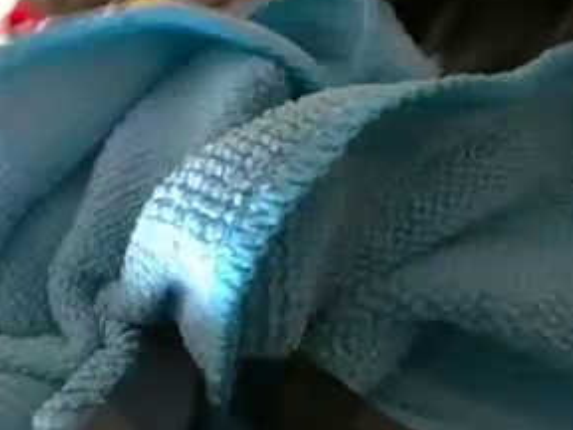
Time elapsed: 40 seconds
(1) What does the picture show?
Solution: It shows a close-up of a crumpled blue cloth with a bumpy, towel-like texture.
(2) From where this photo was taken, how far away is the cloth at (140, 305)? Say it as you would aloud.
Solution: nine centimetres
(3) What depth would a depth sensor at the camera report for the spot at (434, 176)? Say it as you would aloud.
Solution: ten centimetres
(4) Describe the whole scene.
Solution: A light blue, textured cloth is bunched up in folds across most of the view. A bright patch of light falls on the fold near the middle, while dark areas show at the bottom and upper right. A bit of red and yellow is visible in the top left corner.
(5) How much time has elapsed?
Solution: 40 seconds have elapsed.
(6) How far off is the spot at (140, 72) from whoever took this picture? Say it as you would aloud.
Solution: ten centimetres
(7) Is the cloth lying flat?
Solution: No, it's bunched up.
(8) Say whether the spot at (293, 154) is located less than 3.3 centimetres from the camera that shot this.
Solution: no
